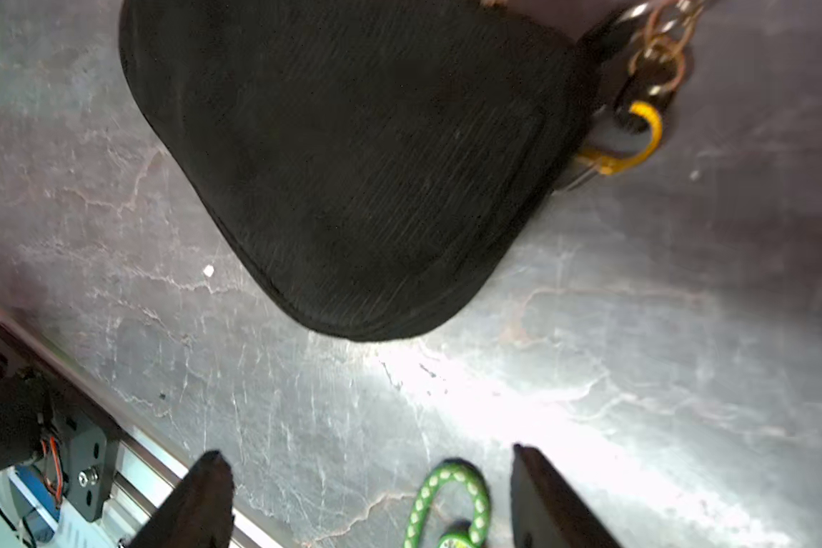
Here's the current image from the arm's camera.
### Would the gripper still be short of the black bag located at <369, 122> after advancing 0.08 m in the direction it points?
Yes

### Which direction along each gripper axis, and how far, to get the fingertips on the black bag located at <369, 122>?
Right by 0.001 m, up by 0.028 m and forward by 0.128 m

